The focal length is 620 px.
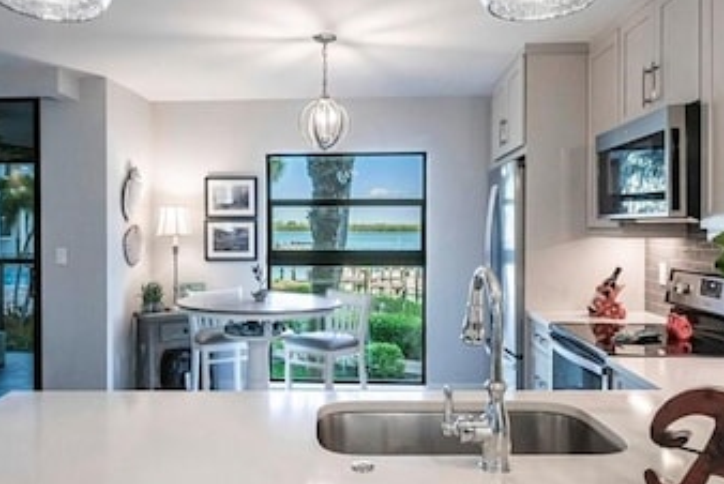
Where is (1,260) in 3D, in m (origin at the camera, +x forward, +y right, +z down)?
(4.38, -2.62, 0.13)

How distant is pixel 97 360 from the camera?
422cm

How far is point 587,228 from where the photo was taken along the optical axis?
136 inches

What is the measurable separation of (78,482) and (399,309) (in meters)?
4.20

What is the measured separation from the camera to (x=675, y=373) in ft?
6.46

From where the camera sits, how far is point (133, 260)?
4704 millimetres

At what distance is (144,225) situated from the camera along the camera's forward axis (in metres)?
4.99

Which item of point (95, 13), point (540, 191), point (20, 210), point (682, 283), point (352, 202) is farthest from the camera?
point (352, 202)

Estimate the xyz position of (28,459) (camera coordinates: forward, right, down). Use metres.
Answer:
(1.14, -0.63, 0.41)

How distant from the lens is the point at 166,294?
5.10 metres

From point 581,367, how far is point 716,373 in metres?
0.69

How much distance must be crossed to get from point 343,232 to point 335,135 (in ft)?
5.76

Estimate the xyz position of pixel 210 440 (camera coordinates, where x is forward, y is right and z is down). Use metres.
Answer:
(1.27, -0.32, 0.41)

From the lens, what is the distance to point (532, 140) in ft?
11.6

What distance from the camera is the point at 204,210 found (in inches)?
202

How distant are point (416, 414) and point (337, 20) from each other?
2.17m

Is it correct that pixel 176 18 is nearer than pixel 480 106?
Yes

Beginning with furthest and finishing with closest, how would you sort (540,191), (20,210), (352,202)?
(352,202) → (20,210) → (540,191)

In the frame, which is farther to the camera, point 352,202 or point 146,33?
point 352,202

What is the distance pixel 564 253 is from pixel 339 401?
92.1 inches

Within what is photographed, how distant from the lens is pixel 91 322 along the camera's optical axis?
4215 mm

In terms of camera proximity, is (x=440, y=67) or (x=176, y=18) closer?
(x=176, y=18)

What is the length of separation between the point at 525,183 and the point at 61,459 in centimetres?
292
